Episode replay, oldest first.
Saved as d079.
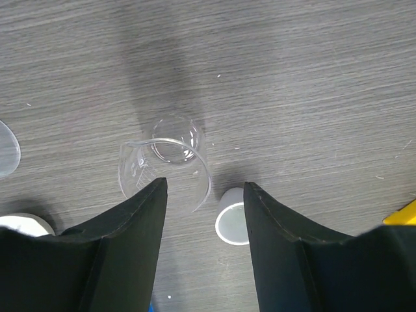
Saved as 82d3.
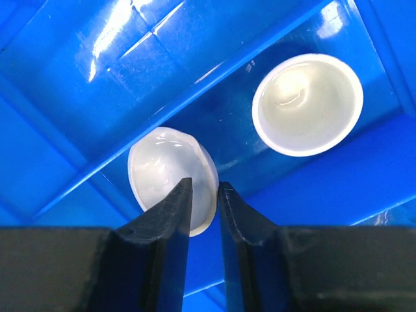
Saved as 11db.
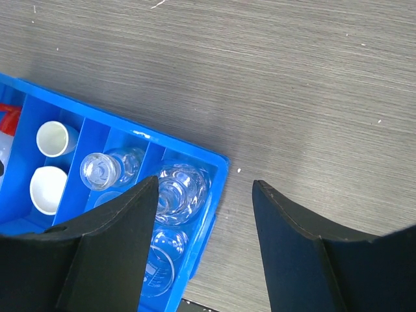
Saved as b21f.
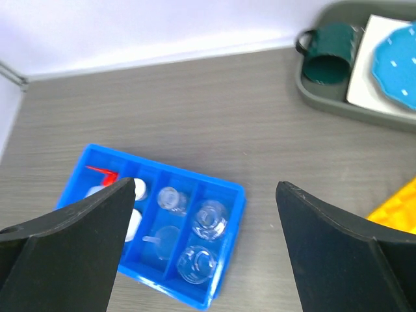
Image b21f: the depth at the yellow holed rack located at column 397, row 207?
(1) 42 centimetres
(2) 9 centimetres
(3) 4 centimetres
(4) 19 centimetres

1

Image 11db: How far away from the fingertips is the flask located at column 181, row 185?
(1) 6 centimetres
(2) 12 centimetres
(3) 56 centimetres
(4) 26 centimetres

2

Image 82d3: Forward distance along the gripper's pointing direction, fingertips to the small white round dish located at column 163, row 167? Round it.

1 centimetre

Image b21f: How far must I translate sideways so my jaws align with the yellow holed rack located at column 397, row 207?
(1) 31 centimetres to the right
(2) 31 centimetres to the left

1

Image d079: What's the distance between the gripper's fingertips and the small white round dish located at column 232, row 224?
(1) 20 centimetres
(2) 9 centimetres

2

